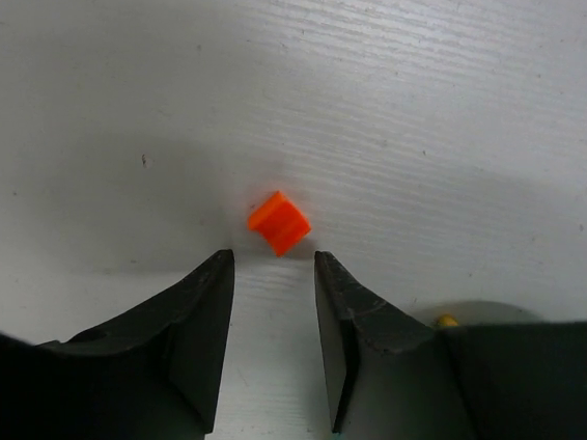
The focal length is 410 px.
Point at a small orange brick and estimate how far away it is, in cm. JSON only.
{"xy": [279, 222], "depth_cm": 14.2}
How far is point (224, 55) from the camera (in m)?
0.12
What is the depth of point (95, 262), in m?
0.14
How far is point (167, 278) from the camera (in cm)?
15.1
